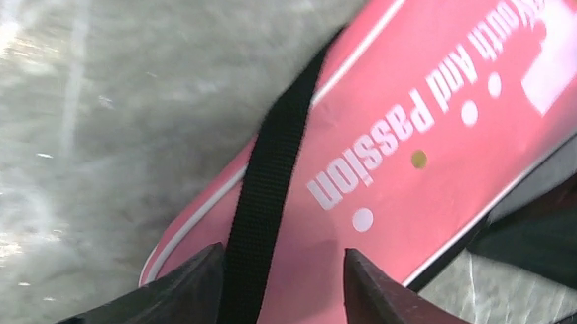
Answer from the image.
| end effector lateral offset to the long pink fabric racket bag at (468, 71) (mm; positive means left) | -87 |
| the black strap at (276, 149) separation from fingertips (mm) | 45 |
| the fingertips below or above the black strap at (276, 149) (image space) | below |
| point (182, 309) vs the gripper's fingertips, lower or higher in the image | lower |
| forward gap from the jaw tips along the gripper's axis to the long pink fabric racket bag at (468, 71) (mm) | 89 |
